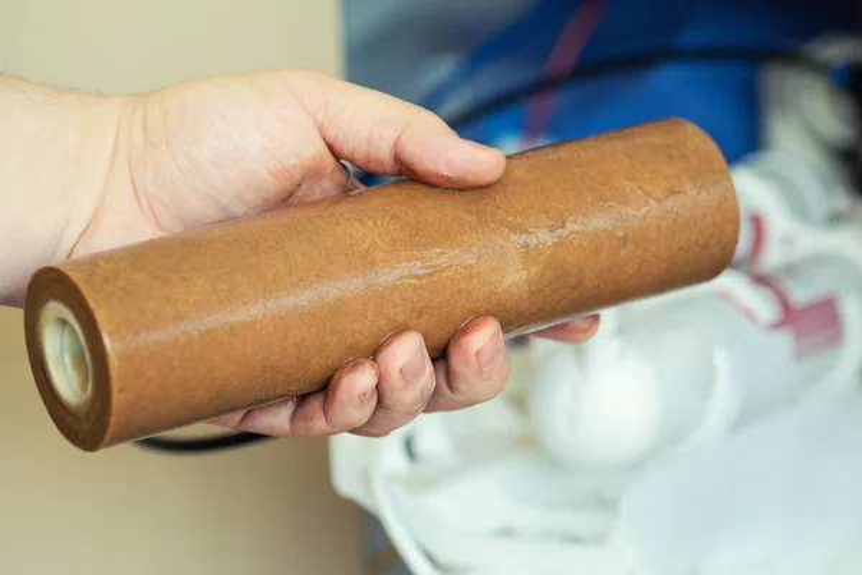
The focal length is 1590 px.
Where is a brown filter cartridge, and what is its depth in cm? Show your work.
Pixel: (369, 281)
Edge pixels: (30, 361), (731, 189)
Size in the image = √((731 − 30)² + (361 − 189)²) = 722 px
True size ≈ 24.5 cm
Distance from the camera = focal length × true size / size in the image = 1590 × 24.5 / 722 = 54.0 cm
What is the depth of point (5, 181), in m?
0.62
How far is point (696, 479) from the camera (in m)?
0.72
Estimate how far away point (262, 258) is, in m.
0.52
